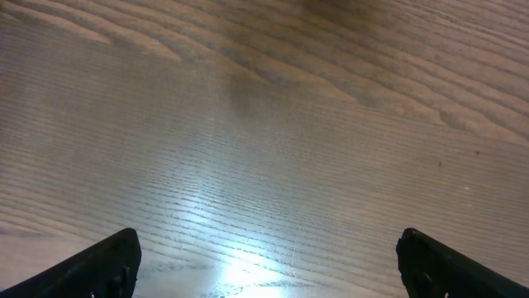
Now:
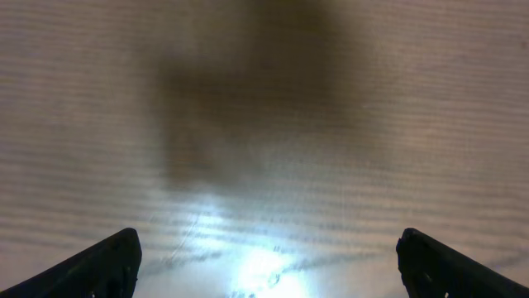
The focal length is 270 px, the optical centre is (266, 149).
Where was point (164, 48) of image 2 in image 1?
[193, 129]
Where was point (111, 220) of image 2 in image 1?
[141, 233]
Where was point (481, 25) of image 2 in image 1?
[413, 146]
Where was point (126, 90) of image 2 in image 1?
[163, 152]
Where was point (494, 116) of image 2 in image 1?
[412, 209]
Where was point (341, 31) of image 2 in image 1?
[314, 136]
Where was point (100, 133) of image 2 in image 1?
[142, 177]
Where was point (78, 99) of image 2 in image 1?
[131, 153]
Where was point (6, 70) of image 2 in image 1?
[90, 128]
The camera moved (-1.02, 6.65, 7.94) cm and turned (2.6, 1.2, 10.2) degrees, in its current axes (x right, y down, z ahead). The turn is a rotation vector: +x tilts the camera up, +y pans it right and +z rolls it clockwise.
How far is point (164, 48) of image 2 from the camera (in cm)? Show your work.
Match in image 1: (193, 129)
Lens distortion: small
With the camera's turn undone = (193, 129) rotated by (-2.6, -1.2, -10.2) degrees = (186, 155)
Parallax in y = 155 - 48 = 107 px
Pixels from centre = 155 - 149 = 6 px
Depth = (focal length · move down - pixels from centre · move ahead) / parallax = (270 · 6.65 - 6 · 7.94) / 107 = (1795.5 - 47.64) / 107 = 1747.86 / 107 = 16.3 cm
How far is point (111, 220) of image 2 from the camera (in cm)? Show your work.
Match in image 1: (141, 233)
Lens distortion: small
With the camera's turn undone = (141, 233) rotated by (-2.6, -1.2, -10.2) degrees = (150, 269)
Parallax in y = 269 - 220 = 49 px
Pixels from centre = 269 - 149 = 120 px
Depth = (focal length · move down - pixels from centre · move ahead) / parallax = (270 · 6.65 - 120 · 7.94) / 49 = (1795.5 - 952.8) / 49 = 842.7 / 49 = 17.2 cm
